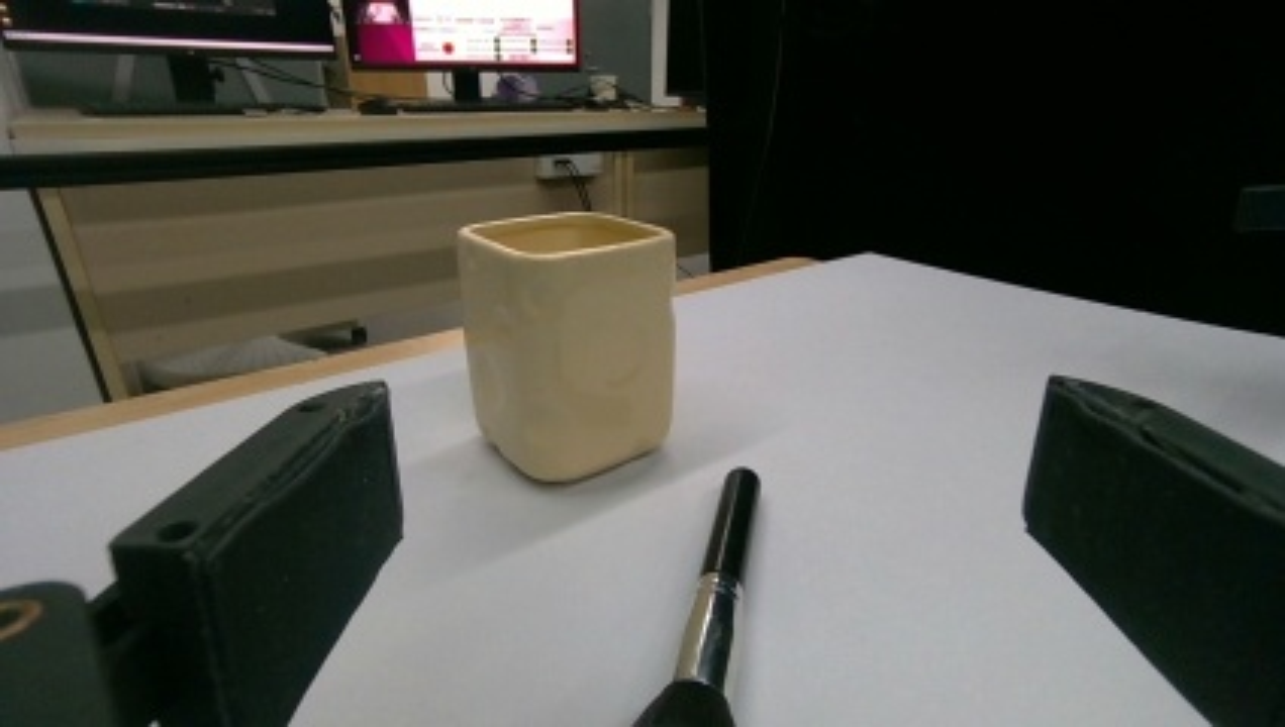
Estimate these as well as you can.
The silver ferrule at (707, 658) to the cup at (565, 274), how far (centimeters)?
around 15.2 centimeters
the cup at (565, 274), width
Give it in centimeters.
around 9.7 centimeters
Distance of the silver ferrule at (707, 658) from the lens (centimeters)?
around 19.5 centimeters
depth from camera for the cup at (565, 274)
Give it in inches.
around 10.5 inches
